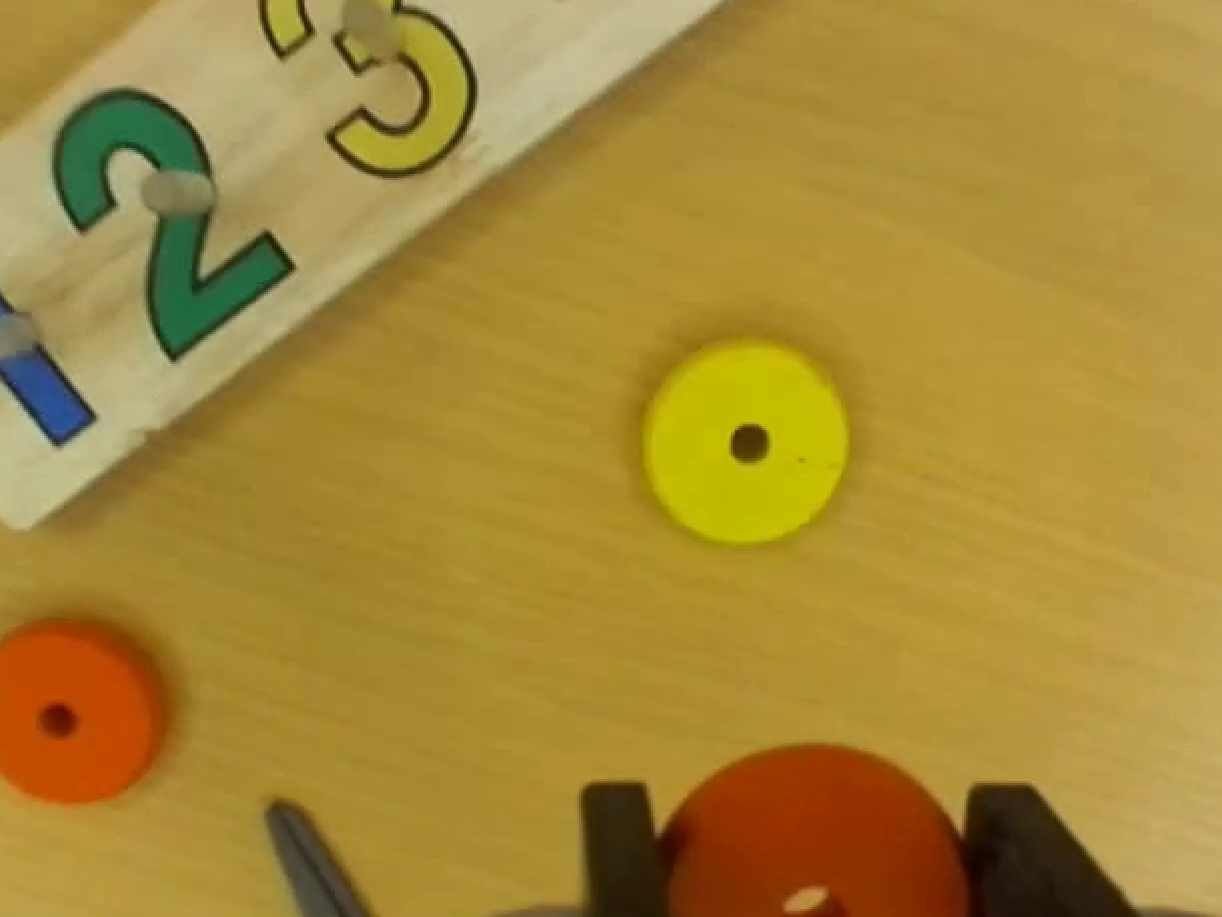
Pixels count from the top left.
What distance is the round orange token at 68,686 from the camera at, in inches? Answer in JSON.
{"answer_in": 11.0}
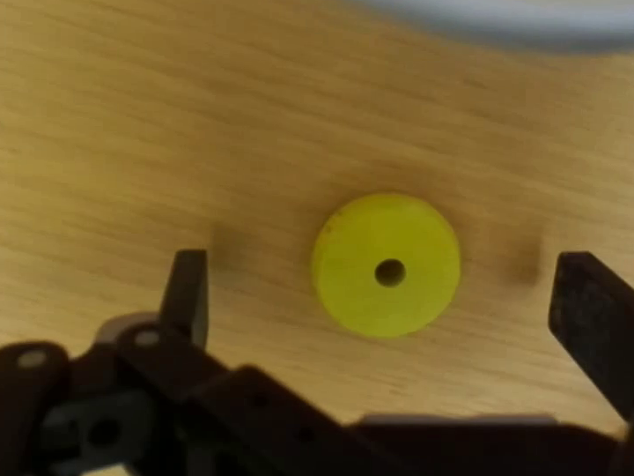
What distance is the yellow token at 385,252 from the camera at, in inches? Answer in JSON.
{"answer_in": 6.2}
